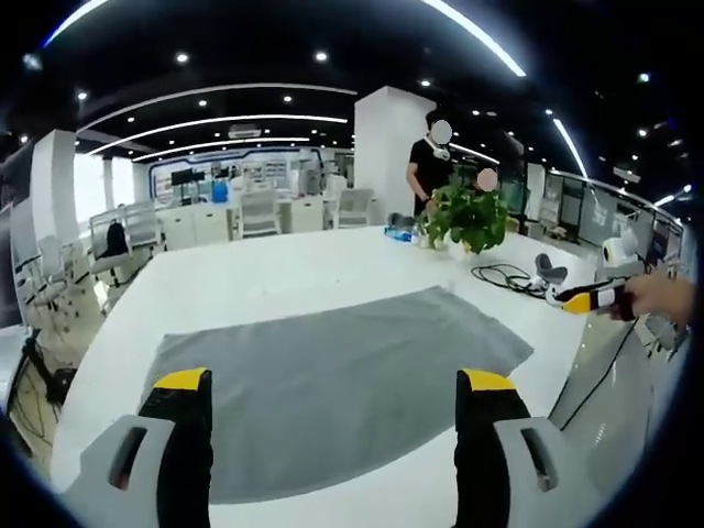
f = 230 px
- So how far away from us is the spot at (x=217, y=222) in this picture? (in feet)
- Close to 7.8 ft.
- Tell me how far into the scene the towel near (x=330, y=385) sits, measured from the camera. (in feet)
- Around 1.0 ft.
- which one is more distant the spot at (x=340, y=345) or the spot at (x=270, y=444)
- I'd go with the spot at (x=340, y=345).
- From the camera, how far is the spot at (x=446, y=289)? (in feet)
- Close to 2.0 ft.
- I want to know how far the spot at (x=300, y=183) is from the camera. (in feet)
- Around 11.4 ft.
